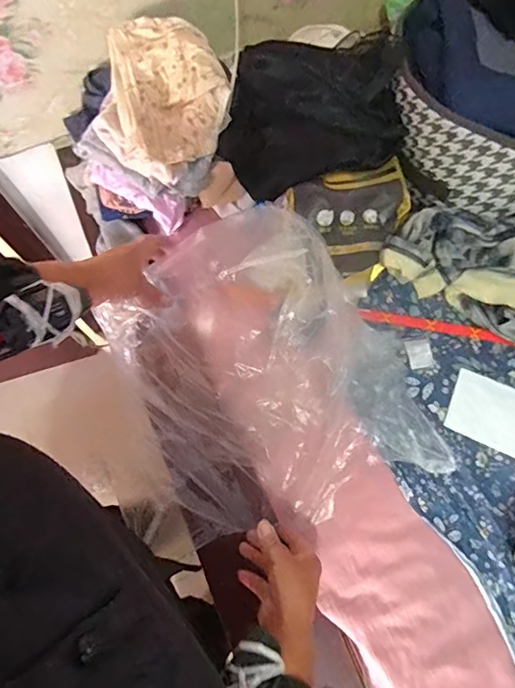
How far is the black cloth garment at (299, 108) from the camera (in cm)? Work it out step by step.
Edge pixels: (219, 135), (405, 135)
Real size: about 22.8 cm
Size in pixels = 405 - 219 = 186 px
Focal length: about 480 px
Distance = focal length * real size / size in pixels = 480 * 22.8 / 186 = 58.8 cm
